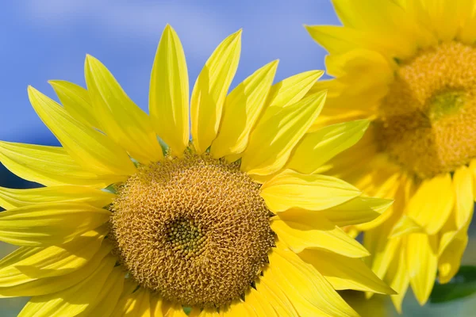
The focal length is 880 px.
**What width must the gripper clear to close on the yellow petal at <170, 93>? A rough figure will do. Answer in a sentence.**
It measures about 2 cm.

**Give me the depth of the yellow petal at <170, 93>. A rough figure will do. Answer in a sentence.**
The camera is 49 cm from the yellow petal at <170, 93>.

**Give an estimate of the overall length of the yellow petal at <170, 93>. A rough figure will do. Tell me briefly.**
around 7 cm

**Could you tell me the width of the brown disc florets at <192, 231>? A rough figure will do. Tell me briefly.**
Close to 9 cm.

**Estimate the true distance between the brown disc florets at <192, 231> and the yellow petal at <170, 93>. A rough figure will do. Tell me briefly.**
Around 8 cm, point to point.

